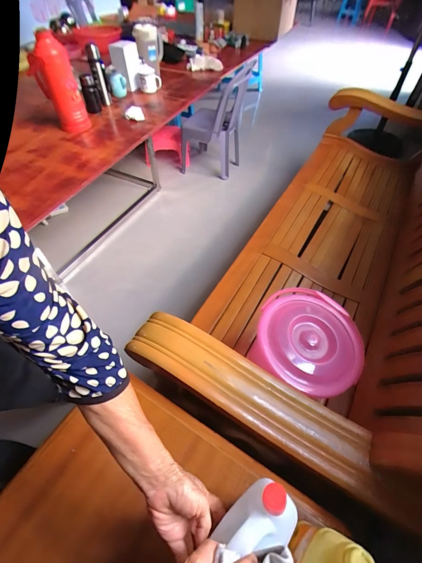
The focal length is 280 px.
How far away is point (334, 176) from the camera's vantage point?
144.4 cm

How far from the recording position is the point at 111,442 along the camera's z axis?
0.343m

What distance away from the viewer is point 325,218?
125.3cm

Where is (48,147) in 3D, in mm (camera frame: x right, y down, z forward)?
(-731, -604, 1267)

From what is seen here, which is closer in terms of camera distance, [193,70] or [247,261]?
[247,261]

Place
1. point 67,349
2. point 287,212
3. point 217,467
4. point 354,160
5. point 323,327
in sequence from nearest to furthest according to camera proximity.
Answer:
point 67,349
point 217,467
point 323,327
point 287,212
point 354,160

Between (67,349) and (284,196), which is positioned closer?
(67,349)

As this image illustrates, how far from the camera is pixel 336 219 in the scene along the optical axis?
128.1 cm

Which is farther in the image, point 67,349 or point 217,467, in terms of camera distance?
point 217,467

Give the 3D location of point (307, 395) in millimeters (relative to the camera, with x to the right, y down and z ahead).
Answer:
(206, 245, 600)

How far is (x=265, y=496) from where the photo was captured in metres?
0.343

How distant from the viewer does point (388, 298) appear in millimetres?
957

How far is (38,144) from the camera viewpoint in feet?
4.211

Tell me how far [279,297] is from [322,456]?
352mm

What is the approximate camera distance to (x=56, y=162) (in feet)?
3.894

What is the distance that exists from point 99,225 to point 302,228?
61.88 inches

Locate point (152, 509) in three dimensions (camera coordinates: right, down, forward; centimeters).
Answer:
(-7.2, 28.0, 34.5)

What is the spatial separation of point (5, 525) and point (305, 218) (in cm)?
127.8

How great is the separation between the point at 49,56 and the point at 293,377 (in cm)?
145.9

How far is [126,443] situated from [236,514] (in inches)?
6.84

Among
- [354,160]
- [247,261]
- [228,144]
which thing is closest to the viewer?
[247,261]

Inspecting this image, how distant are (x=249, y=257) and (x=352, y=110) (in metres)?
1.110

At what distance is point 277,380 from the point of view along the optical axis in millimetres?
611
